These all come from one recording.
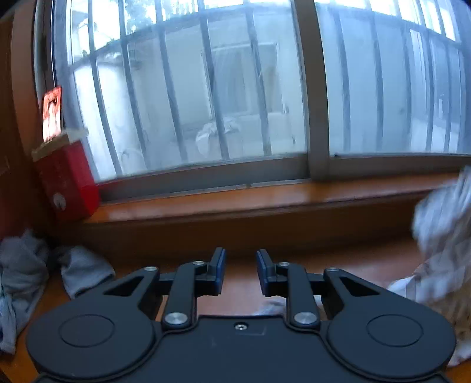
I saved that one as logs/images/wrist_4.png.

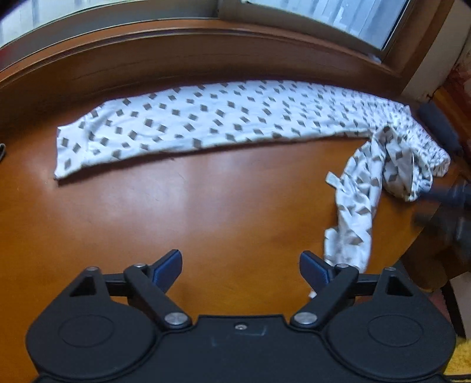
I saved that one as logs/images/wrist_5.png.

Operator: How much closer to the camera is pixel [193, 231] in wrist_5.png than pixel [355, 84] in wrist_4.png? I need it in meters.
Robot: 0.198
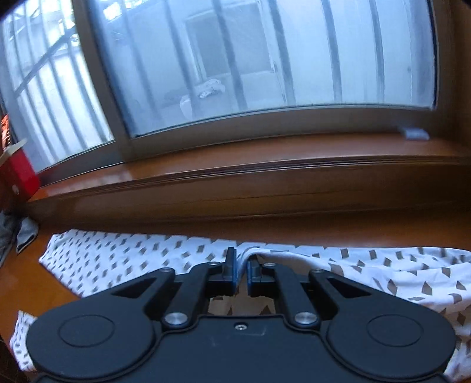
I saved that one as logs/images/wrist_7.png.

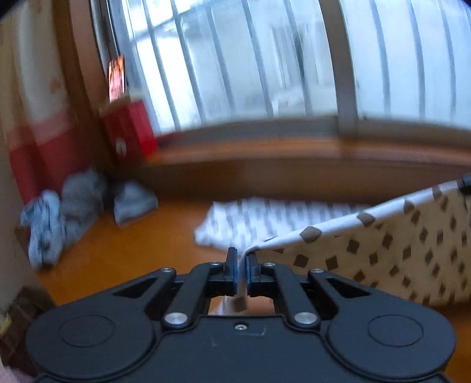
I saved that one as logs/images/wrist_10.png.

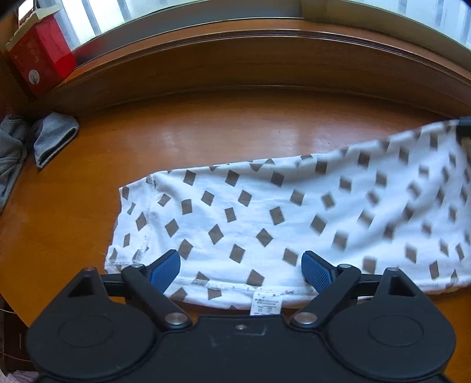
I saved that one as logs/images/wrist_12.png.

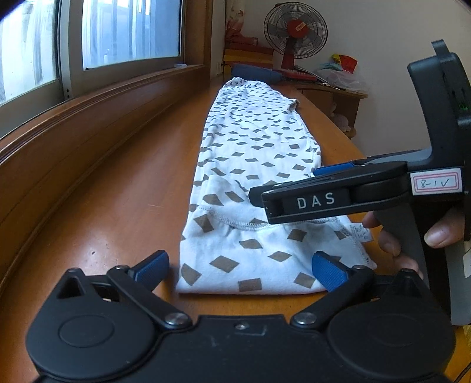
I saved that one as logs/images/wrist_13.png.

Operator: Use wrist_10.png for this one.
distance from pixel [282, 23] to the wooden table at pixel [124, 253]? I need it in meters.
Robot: 0.637
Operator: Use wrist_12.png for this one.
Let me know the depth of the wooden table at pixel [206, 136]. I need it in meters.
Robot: 0.270
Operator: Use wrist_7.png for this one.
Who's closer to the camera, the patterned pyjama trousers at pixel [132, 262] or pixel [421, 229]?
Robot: pixel [421, 229]
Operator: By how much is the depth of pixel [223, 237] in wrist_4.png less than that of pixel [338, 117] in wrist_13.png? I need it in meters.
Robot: 1.047
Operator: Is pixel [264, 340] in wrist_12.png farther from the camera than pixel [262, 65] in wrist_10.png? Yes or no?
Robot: no
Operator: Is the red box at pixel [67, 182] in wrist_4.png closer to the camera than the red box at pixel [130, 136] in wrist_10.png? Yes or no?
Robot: yes
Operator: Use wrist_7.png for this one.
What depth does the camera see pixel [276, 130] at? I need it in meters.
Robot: 0.364
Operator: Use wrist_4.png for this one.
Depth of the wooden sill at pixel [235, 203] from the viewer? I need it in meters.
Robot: 0.426
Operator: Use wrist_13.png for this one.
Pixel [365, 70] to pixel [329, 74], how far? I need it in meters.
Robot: 0.333
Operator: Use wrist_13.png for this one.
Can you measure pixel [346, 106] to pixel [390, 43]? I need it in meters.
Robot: 0.696
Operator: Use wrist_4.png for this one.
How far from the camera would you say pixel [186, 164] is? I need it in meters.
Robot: 0.552
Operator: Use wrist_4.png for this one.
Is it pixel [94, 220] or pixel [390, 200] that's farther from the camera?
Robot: pixel [94, 220]
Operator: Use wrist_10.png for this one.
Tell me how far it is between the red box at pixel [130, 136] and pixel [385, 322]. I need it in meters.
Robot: 0.654
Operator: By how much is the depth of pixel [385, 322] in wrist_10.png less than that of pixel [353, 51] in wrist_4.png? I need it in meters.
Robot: 0.302
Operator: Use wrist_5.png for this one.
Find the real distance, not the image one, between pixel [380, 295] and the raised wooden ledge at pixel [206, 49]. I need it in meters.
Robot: 0.405
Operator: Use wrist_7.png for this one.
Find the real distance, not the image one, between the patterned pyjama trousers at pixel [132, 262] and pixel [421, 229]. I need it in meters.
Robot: 0.485
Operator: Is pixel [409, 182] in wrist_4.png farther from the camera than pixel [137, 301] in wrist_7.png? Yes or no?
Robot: yes
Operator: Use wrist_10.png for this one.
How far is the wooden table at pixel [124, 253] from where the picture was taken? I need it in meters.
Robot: 0.410
